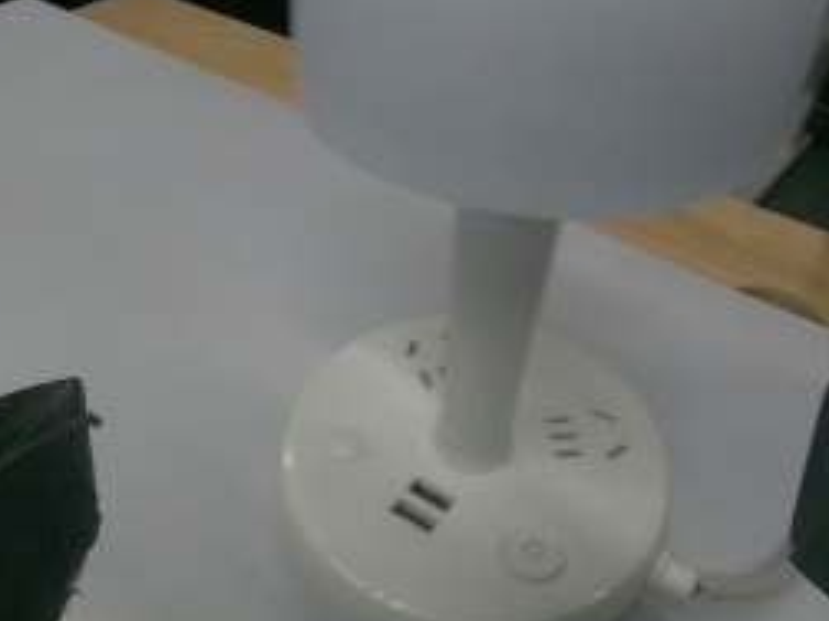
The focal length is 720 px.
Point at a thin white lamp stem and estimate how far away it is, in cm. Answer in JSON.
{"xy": [503, 242], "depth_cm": 15.4}
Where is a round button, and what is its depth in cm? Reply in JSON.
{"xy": [533, 549], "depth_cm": 19.2}
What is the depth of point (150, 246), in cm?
33.0
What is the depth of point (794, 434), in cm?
25.7
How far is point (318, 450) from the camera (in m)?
0.217
